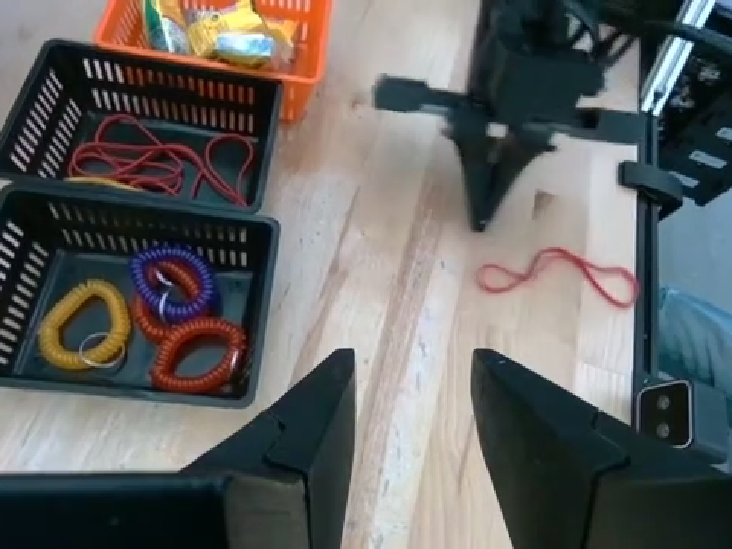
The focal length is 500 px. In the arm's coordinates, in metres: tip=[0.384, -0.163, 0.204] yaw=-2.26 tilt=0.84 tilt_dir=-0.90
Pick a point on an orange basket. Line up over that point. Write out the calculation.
Orange basket: at (121, 37)
Going straight down, the gripper lands at: (304, 465)
Gap right in the image: about -0.151 m
Gap up in the image: about 0.275 m
Image right, in the arm's axes = (cos(yaw), sin(yaw)) = (cos(-2.26), sin(-2.26)) = (-0.636, -0.772)
Image up, in the arm's axes = (-sin(yaw), cos(yaw)) = (0.772, -0.636)
Move = gap right * image right + gap up * image up = -0.151 * (-0.636, -0.772) + 0.275 * (0.772, -0.636) = (0.308, -0.058) m
Target = tip + move = (0.384, -0.163) + (0.308, -0.058) = (0.692, -0.221) m
Length of the move = sqrt(0.308^2 + (-0.058)^2) = 0.313 m
Already lined up (within 0.02 m)? 0.313 >= 0.02, so no
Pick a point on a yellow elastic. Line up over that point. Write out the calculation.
Yellow elastic: at (66, 359)
Going straight down, the gripper lands at: (304, 465)
Gap right in the image: about -0.141 m
Gap up in the image: about 0.053 m
Image right, in the arm's axes = (cos(yaw), sin(yaw)) = (cos(-2.26), sin(-2.26)) = (-0.636, -0.772)
Image up, in the arm's axes = (-sin(yaw), cos(yaw)) = (0.772, -0.636)
Move = gap right * image right + gap up * image up = -0.141 * (-0.636, -0.772) + 0.053 * (0.772, -0.636) = (0.131, 0.075) m
Target = tip + move = (0.384, -0.163) + (0.131, 0.075) = (0.515, -0.088) m
Length of the move = sqrt(0.131^2 + 0.075^2) = 0.151 m
Already lined up (within 0.02 m)? 0.151 >= 0.02, so no
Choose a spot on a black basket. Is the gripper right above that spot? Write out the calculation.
Black basket: at (63, 234)
Going straight down, the gripper lands at: (304, 465)
Gap right in the image: about -0.159 m
Gap up in the image: about 0.130 m
Image right, in the arm's axes = (cos(yaw), sin(yaw)) = (cos(-2.26), sin(-2.26)) = (-0.636, -0.772)
Image up, in the arm's axes = (-sin(yaw), cos(yaw)) = (0.772, -0.636)
Move = gap right * image right + gap up * image up = -0.159 * (-0.636, -0.772) + 0.130 * (0.772, -0.636) = (0.201, 0.040) m
Target = tip + move = (0.384, -0.163) + (0.201, 0.040) = (0.585, -0.123) m
Length of the move = sqrt(0.201^2 + 0.040^2) = 0.205 m
Lined up (within 0.02 m)? 0.205 >= 0.02, so no
